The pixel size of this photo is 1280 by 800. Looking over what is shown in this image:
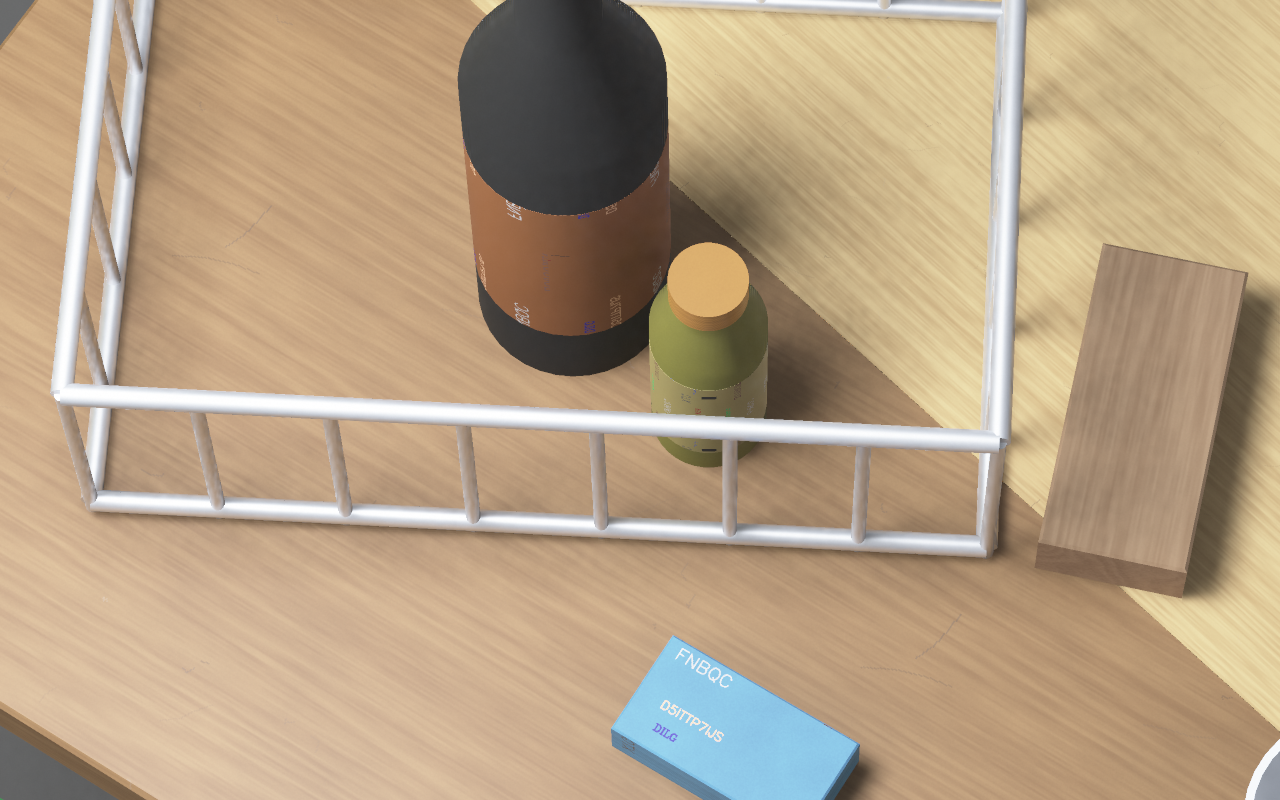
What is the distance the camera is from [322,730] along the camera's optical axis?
2.110 meters

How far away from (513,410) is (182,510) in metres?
0.169

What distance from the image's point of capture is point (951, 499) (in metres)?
2.144

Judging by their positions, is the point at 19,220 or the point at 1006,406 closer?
the point at 1006,406

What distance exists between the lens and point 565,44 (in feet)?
6.391

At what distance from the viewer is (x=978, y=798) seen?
82.53 inches

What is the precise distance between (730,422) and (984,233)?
20.0cm

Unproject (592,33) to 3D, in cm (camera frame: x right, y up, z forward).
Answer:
(-1.7, 12.9, 195.2)

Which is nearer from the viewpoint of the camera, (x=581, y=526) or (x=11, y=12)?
(x=581, y=526)

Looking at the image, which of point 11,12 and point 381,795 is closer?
point 381,795

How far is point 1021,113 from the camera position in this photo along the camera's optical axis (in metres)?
2.081

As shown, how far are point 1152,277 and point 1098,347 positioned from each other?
0.120ft

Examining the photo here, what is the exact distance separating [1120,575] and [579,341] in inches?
8.89

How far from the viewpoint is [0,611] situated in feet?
6.991

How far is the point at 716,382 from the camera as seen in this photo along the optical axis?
2.072 m

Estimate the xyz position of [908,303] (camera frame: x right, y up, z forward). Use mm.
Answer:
(105, 38, 2175)

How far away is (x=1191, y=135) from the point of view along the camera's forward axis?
220.2cm
